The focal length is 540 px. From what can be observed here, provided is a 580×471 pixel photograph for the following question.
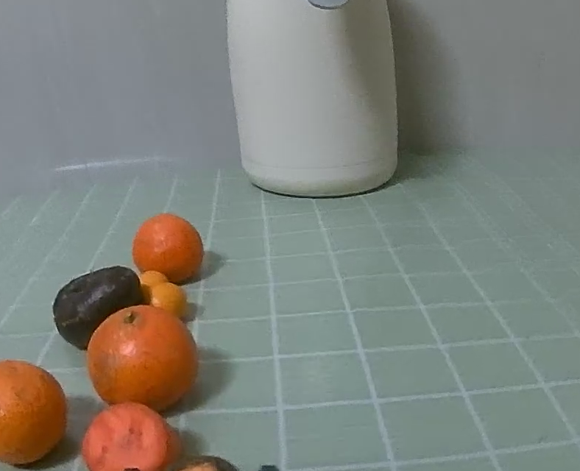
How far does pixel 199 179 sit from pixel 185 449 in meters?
0.34

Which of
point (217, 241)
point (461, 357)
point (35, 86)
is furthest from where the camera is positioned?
point (35, 86)

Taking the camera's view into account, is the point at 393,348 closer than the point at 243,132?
Yes

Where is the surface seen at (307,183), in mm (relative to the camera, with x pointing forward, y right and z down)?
(421, 14, -40)

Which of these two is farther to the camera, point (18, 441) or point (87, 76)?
point (87, 76)

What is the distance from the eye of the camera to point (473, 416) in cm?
19.5

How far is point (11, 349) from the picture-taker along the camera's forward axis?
0.819 ft

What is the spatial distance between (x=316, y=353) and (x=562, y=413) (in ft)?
0.36

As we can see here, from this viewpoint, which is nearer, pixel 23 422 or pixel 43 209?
pixel 23 422

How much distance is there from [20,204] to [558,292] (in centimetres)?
44.6

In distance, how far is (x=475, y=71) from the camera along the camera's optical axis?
0.52 metres

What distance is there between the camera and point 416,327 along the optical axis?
0.837 feet

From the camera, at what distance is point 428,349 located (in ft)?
0.78

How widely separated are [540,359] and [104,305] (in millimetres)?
200

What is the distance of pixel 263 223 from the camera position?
0.39 m

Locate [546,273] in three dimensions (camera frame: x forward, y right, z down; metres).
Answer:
(0.304, 0.154, 0.016)

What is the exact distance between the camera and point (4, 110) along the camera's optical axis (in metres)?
0.51

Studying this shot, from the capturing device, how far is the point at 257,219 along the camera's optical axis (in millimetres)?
393

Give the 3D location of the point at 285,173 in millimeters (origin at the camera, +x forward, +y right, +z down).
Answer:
(422, -2, -48)

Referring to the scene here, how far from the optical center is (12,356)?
244 millimetres

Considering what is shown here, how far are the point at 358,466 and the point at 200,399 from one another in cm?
7.2

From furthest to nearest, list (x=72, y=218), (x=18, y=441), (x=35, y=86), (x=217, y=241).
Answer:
(x=35, y=86) → (x=72, y=218) → (x=217, y=241) → (x=18, y=441)

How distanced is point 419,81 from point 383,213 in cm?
20.2
